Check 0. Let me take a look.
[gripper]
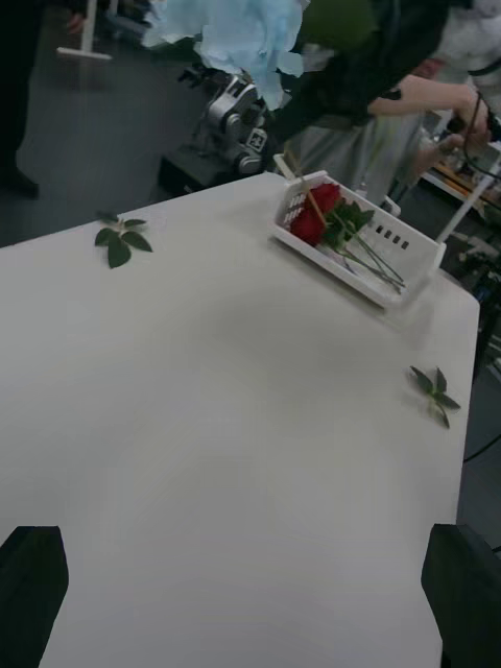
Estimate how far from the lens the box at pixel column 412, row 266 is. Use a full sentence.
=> As far as I can tell, the box at pixel column 412, row 266 is 1033 millimetres from the camera.
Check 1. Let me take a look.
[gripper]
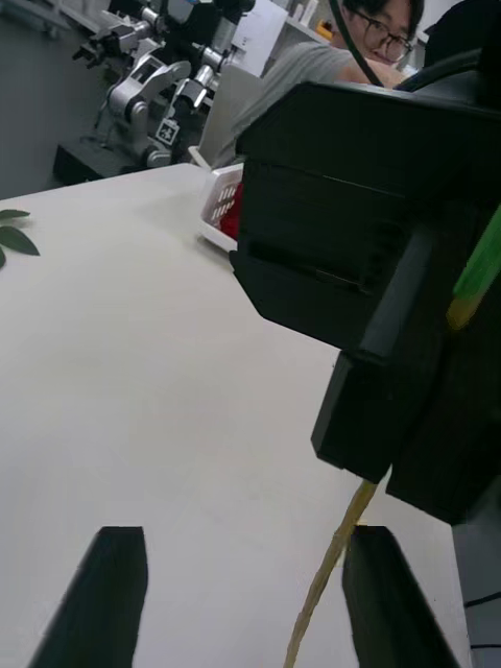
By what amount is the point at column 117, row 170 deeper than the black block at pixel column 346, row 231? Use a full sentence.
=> From the viewpoint, the point at column 117, row 170 is farther than the black block at pixel column 346, row 231 by approximately 2292 millimetres.
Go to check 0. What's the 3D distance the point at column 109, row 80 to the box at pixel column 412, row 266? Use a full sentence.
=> The 3D distance between the point at column 109, row 80 and the box at pixel column 412, row 266 comes to 3858 millimetres.
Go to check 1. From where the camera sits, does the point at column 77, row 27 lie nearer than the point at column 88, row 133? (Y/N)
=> N
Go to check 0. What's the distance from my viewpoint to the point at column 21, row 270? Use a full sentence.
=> The point at column 21, row 270 has a depth from the camera of 570 millimetres.
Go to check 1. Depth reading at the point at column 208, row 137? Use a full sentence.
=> The depth of the point at column 208, row 137 is 1569 millimetres.
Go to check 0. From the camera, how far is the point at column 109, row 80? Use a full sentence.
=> The range from the camera to the point at column 109, row 80 is 3734 millimetres.
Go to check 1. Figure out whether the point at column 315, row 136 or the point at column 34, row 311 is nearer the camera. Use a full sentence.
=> Weighing the point at column 34, row 311 against the point at column 315, row 136 for camera distance, the nearer is the point at column 315, row 136.
